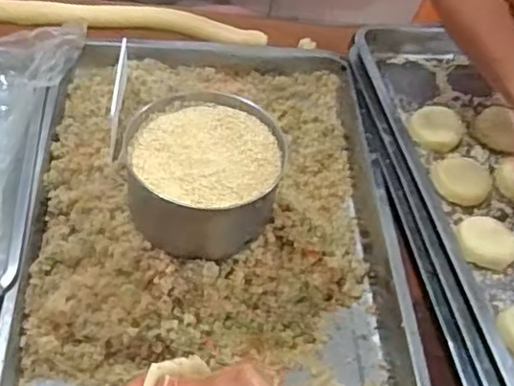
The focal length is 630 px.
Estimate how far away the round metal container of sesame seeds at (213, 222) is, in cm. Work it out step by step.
Endpoints: (205, 92), (205, 261)
Physical span ≈ 15.4 cm
Apparent span = 261 - 92 = 169 px
Depth = focal length * physical span / apparent span = 630 * 15.4 / 169 = 57.4 cm
